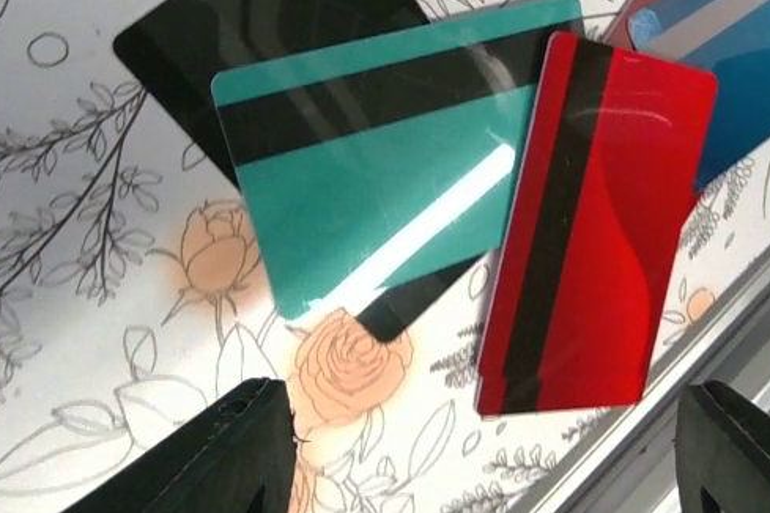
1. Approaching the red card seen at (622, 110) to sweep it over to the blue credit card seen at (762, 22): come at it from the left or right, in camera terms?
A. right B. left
B.
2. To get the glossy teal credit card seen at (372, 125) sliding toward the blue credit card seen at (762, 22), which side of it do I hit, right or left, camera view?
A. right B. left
B.
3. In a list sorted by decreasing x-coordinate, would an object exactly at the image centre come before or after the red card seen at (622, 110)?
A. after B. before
A.
